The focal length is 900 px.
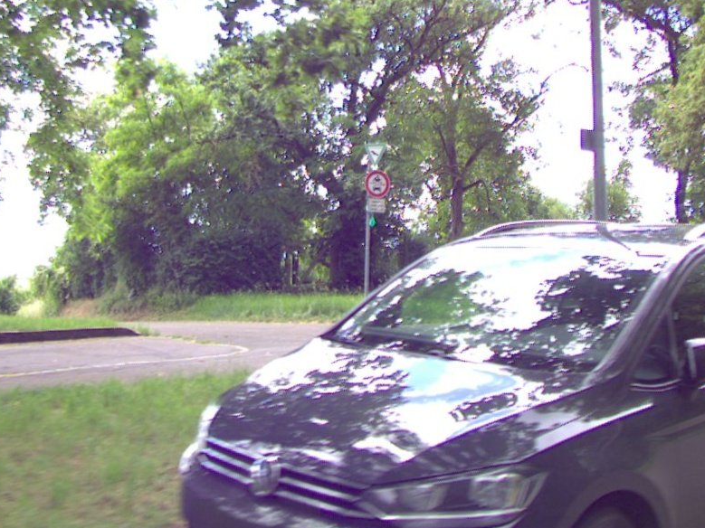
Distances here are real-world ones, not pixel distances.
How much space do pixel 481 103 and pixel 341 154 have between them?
8.15 meters

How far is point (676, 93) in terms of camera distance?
1943 centimetres

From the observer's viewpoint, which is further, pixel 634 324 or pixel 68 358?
pixel 68 358

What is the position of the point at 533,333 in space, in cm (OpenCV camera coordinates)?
(99, 37, 516)

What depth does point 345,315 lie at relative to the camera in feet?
14.6

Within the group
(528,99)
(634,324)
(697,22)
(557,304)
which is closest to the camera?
(634,324)

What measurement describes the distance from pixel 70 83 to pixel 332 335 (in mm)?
14312

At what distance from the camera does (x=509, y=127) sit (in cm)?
3611

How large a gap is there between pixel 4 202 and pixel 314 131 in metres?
12.4

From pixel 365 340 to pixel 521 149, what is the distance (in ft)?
106

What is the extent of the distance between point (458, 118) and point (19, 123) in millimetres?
21248

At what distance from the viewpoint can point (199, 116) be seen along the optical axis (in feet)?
96.9

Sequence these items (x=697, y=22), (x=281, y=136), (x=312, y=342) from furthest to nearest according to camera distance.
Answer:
(x=281, y=136) → (x=697, y=22) → (x=312, y=342)

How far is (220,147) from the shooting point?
29784 mm

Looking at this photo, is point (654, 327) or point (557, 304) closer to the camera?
point (654, 327)

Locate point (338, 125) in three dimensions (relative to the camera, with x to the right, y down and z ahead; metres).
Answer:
(-0.45, -3.88, 26.17)

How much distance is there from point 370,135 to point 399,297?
74.9ft

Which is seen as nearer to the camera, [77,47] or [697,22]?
[77,47]

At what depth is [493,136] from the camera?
112 ft

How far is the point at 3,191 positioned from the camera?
17.8 meters

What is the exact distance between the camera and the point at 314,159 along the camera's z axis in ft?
90.7

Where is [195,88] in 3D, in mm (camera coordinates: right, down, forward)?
(-5300, -5673, 29618)

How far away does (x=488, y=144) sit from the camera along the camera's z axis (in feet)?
111
